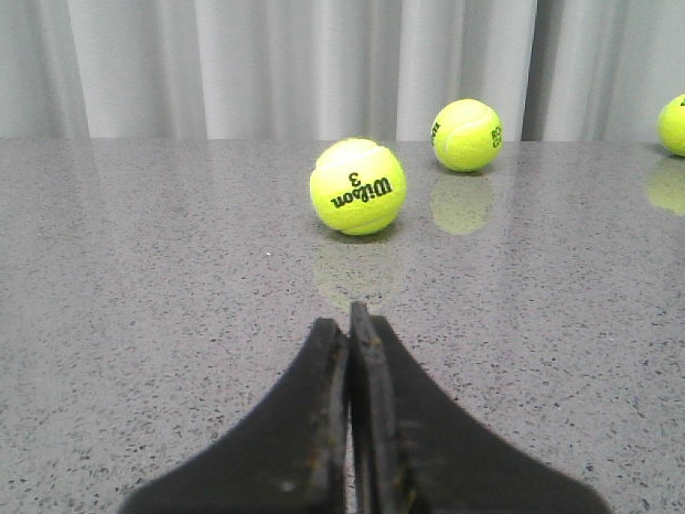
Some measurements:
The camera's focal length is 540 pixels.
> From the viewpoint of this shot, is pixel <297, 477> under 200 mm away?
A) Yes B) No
A) Yes
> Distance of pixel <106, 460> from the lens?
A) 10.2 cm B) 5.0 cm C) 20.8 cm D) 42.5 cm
C) 20.8 cm
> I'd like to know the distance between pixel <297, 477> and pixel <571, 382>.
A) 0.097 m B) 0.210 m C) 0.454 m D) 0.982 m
B) 0.210 m
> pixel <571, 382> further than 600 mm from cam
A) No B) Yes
A) No
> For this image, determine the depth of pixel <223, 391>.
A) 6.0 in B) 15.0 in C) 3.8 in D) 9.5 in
D) 9.5 in
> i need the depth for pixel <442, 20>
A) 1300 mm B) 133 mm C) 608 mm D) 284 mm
C) 608 mm
